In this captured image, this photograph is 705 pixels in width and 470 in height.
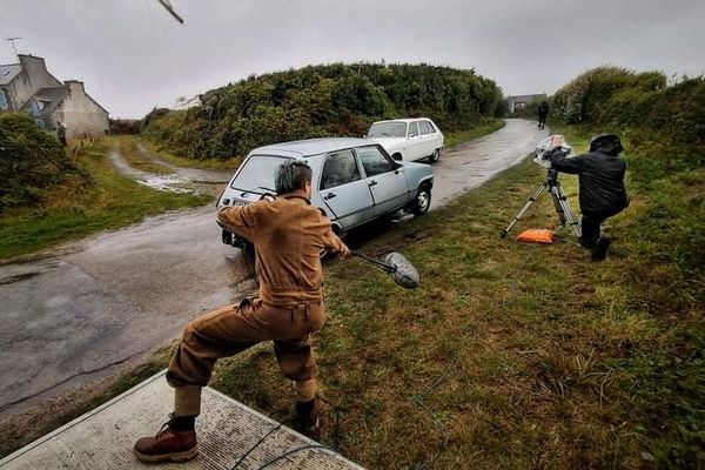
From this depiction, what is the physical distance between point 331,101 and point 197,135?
799 cm

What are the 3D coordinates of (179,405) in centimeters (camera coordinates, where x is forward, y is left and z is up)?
(234, 107, -106)

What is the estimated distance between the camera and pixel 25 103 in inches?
1438

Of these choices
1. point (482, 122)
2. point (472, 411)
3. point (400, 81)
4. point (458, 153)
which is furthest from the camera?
point (482, 122)

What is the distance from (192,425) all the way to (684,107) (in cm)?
1413

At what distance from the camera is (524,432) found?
2721 mm

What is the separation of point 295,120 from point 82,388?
1657 cm

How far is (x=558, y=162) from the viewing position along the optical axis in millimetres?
5207

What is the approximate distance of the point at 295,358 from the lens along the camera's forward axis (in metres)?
2.57

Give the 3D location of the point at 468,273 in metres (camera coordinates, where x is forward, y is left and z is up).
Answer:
(5.29, -1.61, -0.53)

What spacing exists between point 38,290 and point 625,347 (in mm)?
7362

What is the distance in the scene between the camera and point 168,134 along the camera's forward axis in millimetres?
26906

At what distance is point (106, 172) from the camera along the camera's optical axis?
16.8 m

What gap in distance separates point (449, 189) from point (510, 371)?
794cm

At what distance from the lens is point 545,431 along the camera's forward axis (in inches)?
107

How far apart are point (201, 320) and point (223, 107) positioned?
2111 centimetres

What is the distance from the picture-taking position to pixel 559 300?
14.4 ft

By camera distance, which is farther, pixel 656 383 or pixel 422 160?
pixel 422 160

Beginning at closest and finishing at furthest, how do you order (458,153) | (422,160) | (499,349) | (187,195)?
(499,349), (187,195), (422,160), (458,153)

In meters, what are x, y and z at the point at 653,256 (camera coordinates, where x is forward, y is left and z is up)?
(4.97, -3.96, -0.29)

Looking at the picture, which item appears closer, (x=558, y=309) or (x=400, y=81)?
(x=558, y=309)

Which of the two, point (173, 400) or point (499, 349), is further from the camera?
point (499, 349)

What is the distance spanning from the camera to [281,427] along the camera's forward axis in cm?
275
